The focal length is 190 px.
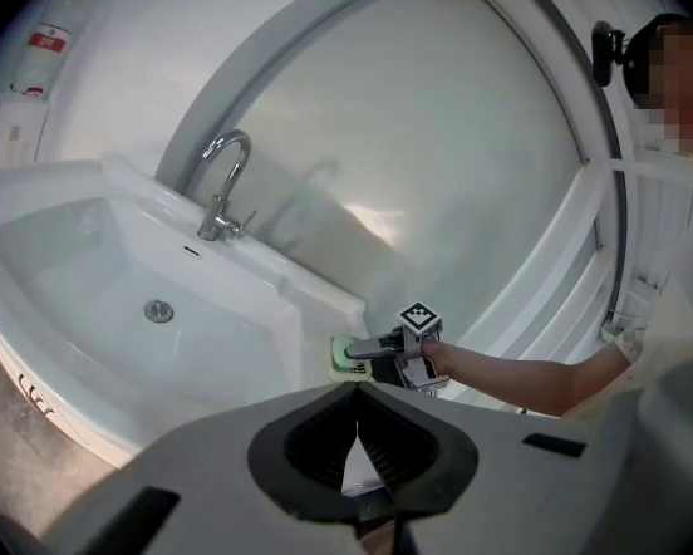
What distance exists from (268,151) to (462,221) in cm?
79.2

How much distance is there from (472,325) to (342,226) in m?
0.980

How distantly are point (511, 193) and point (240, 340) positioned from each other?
1224mm

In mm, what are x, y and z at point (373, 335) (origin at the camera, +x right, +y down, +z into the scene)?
(129, 282, 877)

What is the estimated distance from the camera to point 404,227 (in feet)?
2.298

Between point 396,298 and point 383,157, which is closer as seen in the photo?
point 383,157

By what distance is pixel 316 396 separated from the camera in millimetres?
84

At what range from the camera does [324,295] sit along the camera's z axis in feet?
1.954

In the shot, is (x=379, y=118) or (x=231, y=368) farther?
(x=379, y=118)

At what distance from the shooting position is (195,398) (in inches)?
9.69

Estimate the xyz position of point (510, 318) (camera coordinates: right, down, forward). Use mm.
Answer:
(943, 223, 862)

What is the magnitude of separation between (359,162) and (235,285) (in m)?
0.539

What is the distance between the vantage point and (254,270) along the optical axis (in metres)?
0.456

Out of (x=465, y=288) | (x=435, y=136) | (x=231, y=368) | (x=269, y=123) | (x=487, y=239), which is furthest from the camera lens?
(x=465, y=288)

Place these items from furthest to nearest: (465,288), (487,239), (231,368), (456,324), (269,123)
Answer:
(456,324) → (465,288) → (487,239) → (269,123) → (231,368)

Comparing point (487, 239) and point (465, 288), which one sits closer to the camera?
point (487, 239)

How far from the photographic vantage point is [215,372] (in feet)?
1.016

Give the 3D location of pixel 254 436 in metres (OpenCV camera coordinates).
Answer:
(-0.034, 0.056, 0.051)

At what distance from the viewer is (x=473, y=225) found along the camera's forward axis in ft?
2.428

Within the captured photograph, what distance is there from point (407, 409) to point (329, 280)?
669 millimetres

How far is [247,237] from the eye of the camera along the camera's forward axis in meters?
0.495

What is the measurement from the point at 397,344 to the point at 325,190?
0.533m

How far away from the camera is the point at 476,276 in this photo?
33.65 inches
